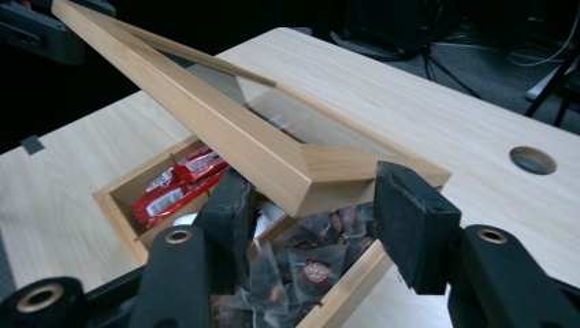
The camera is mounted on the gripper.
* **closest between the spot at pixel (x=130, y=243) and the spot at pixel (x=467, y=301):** spot at pixel (x=467, y=301)
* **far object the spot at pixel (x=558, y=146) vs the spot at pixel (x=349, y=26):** spot at pixel (x=349, y=26)
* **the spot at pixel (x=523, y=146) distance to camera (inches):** 15.1
